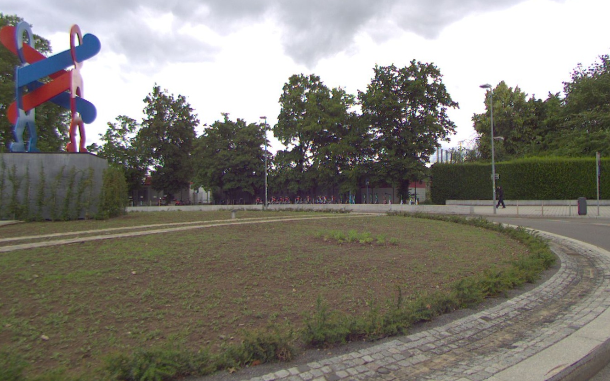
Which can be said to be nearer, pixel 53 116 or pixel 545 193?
pixel 545 193

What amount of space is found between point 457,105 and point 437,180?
337 inches

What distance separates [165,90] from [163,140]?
8.08 metres

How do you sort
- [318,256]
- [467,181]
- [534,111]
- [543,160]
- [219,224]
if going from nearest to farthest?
[318,256]
[219,224]
[543,160]
[467,181]
[534,111]

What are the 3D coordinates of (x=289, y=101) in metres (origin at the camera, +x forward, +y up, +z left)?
(51.68, 9.80, 1.80)

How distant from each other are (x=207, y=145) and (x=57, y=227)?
4433 cm

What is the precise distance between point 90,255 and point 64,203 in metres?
9.64

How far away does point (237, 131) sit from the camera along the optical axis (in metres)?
57.9

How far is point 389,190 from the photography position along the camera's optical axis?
53.5 metres

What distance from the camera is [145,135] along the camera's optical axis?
206 ft

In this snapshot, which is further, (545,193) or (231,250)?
(545,193)

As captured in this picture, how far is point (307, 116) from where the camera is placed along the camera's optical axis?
162ft

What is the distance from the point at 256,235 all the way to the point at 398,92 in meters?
41.0

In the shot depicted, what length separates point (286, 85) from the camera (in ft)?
177

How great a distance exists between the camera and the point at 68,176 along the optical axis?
1585 centimetres

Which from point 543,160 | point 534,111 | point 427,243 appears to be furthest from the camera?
point 534,111

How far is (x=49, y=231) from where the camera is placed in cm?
1099

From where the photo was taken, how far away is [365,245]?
10032 mm

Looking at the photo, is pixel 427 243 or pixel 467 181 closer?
pixel 427 243

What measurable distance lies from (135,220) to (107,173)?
3208 mm

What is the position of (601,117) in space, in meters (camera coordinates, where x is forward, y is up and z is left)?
(40.22, 6.34, -26.60)

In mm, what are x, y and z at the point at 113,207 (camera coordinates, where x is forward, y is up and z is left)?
(17772, -641, 7477)

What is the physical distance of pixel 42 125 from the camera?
5231 cm
